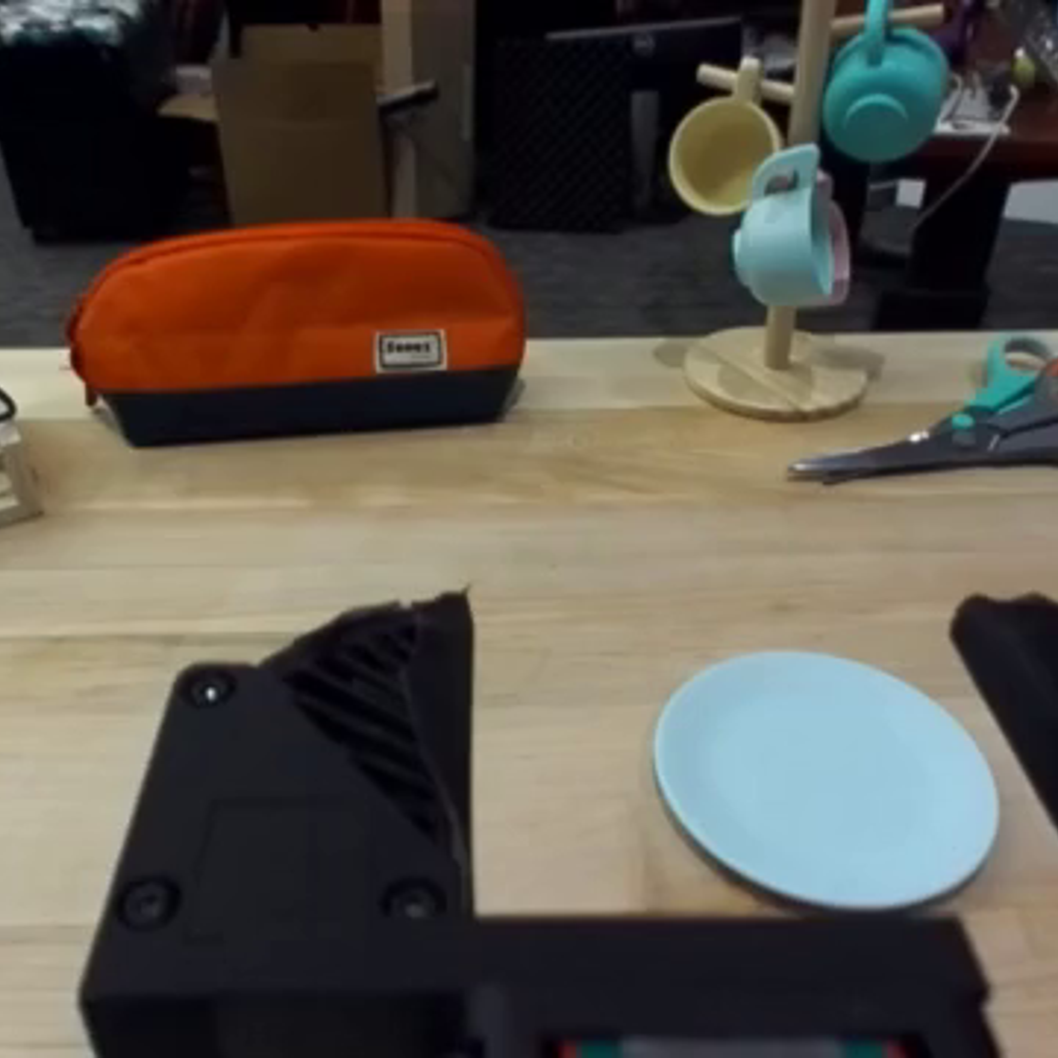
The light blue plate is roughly 11.4 cm across.
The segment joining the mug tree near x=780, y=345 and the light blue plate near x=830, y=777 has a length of 29.6 cm.
